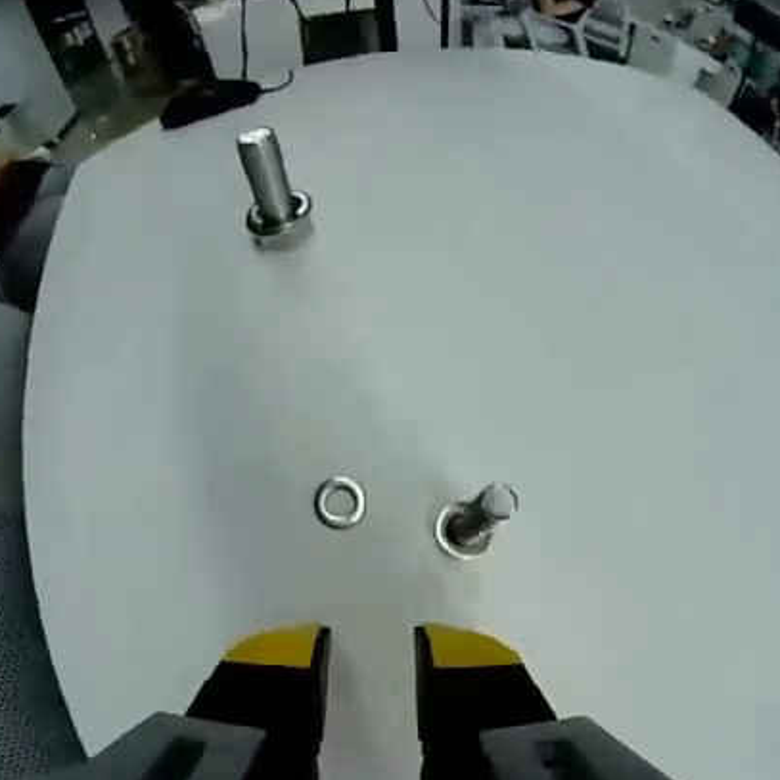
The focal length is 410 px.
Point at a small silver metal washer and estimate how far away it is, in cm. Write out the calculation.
Pixel: (340, 483)
Endpoints: (315, 503), (365, 503)
Apparent size = 365 − 315 = 50 px
Real size ≈ 1.8 cm
Distance from the camera = focal length × real size ÷ apparent size = 410 × 1.8 ÷ 50 = 14.8 cm
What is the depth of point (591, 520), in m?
0.137
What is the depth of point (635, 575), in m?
0.127
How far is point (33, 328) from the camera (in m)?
0.209
